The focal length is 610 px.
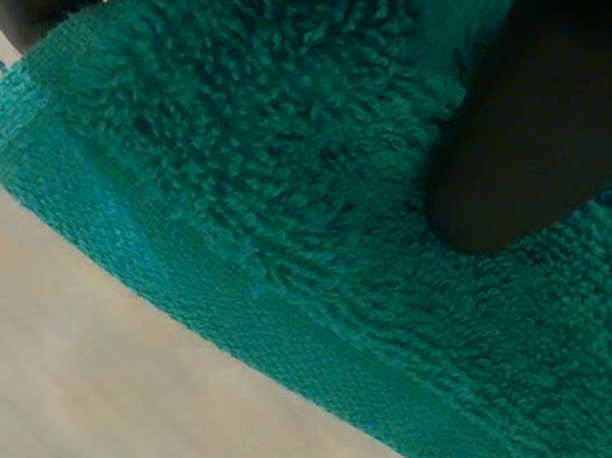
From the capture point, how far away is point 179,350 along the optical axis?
0.582 meters

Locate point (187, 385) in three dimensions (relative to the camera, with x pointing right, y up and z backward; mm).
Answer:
(-113, -150, -580)

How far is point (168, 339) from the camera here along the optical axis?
58.2cm

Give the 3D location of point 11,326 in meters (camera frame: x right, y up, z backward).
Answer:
(-0.273, -0.092, -0.575)

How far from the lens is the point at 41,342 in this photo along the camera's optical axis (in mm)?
575

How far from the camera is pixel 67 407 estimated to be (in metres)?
0.571

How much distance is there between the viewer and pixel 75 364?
1.888 feet

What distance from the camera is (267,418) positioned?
581 mm

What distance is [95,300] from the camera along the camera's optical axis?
1.909ft

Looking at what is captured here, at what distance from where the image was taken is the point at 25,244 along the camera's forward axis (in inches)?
22.95

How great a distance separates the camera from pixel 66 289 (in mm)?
581
